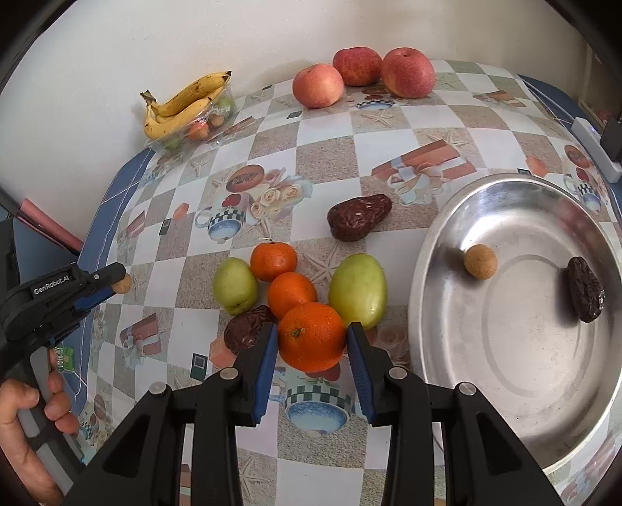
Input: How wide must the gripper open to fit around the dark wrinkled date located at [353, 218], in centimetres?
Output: 2.9 centimetres.
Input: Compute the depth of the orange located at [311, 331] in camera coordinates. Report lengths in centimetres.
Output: 11.6 centimetres.
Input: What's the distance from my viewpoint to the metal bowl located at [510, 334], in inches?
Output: 4.9 inches.
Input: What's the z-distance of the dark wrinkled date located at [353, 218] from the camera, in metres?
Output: 0.170 metres.
